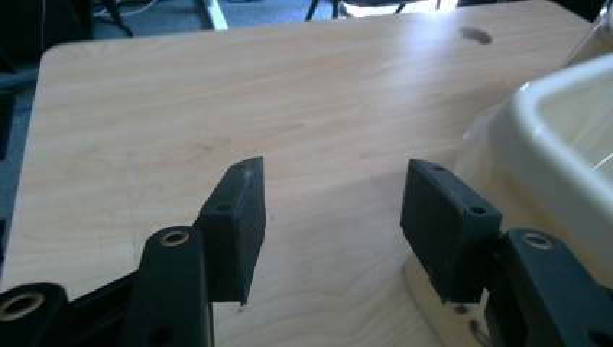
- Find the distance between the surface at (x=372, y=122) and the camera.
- Its depth is about 0.321 m.
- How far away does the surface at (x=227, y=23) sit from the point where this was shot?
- Its depth is about 1.607 m.
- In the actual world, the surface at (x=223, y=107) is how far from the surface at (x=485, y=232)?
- Close to 0.284 m.
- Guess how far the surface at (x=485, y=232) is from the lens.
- It's about 0.073 m away.
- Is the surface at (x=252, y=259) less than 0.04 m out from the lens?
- No
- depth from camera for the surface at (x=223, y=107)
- It's 0.315 m away.
